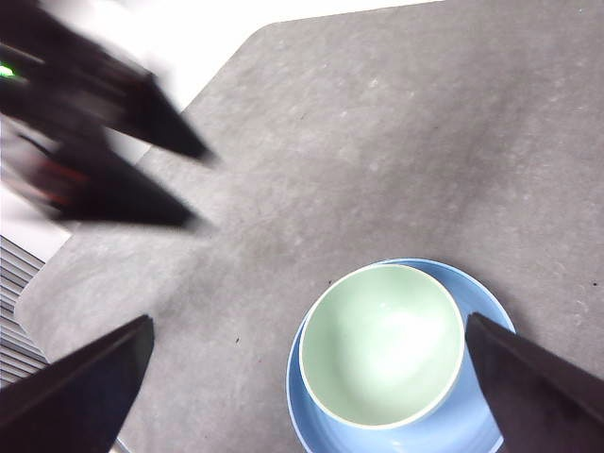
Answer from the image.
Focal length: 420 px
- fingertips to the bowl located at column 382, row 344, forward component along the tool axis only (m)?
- 0.217 m
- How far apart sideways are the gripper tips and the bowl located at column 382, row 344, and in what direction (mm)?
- right 66 mm
